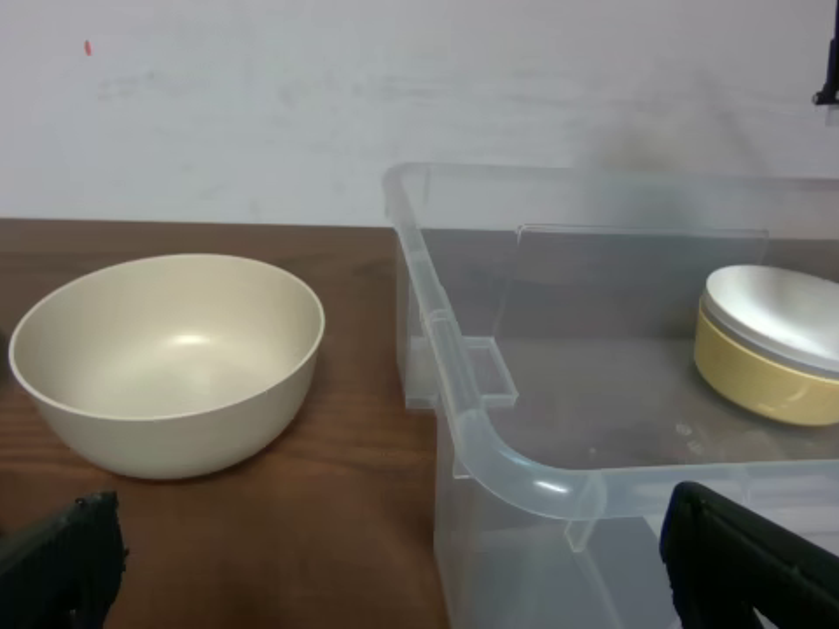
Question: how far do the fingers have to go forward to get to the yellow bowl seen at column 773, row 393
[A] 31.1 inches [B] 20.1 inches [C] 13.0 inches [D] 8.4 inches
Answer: D

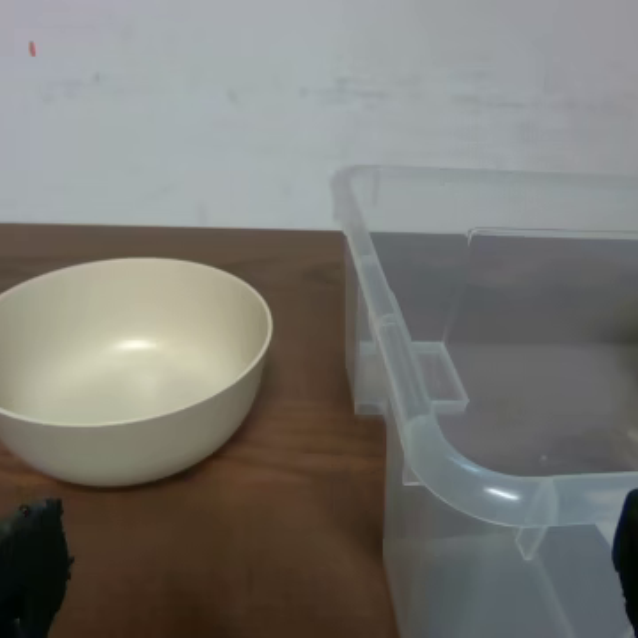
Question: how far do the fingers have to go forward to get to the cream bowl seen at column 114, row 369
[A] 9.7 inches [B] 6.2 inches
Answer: A

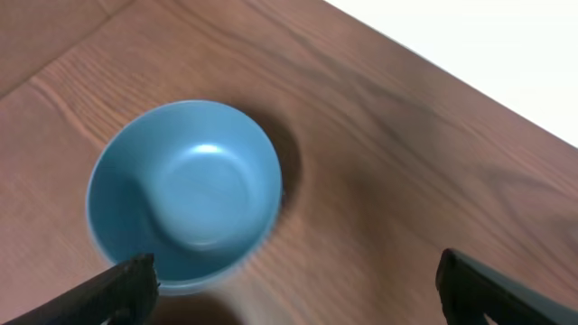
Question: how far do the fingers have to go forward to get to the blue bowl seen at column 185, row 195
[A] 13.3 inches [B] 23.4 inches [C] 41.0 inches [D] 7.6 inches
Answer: D

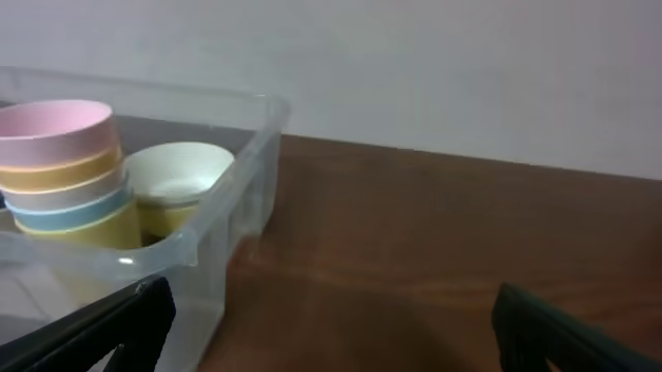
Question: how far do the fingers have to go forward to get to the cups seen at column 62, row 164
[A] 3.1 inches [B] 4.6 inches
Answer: B

